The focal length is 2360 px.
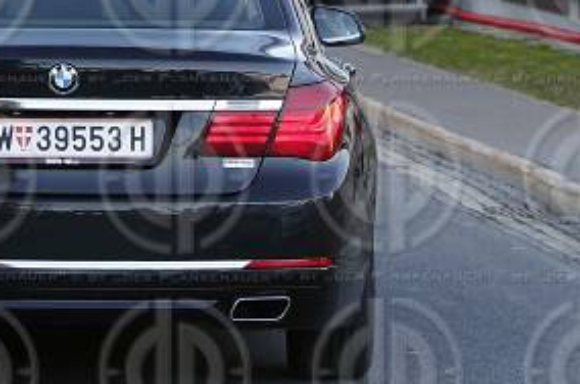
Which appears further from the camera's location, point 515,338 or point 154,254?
point 515,338

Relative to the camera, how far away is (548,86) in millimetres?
17271

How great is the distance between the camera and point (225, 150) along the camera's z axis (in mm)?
6593

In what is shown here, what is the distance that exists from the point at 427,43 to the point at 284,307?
1595 cm

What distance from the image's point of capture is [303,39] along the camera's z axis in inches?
283

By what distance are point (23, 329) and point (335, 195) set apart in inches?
72.3

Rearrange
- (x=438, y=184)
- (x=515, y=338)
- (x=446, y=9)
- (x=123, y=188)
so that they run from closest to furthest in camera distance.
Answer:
(x=123, y=188), (x=515, y=338), (x=438, y=184), (x=446, y=9)

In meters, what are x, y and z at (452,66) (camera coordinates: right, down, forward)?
(1.35, -1.05, 19.65)

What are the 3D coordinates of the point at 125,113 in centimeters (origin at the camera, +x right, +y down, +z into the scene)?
(-45, -22, 653)

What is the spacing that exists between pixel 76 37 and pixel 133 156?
43 cm

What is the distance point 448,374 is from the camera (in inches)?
293

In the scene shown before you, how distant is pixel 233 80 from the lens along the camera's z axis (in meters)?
6.61

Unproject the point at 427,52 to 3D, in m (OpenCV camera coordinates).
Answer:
(1.25, -1.27, 21.46)

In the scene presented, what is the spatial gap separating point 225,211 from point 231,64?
42cm

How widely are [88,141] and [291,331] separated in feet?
3.60

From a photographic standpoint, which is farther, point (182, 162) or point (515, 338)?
point (515, 338)

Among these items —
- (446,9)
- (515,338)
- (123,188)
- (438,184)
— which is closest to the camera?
(123,188)

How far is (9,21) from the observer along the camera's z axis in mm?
6991

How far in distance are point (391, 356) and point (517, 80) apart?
10328 mm

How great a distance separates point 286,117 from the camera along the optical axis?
6.68m

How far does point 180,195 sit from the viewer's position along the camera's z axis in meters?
6.53

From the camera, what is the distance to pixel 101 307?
659 cm

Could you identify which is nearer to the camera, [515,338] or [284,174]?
[284,174]
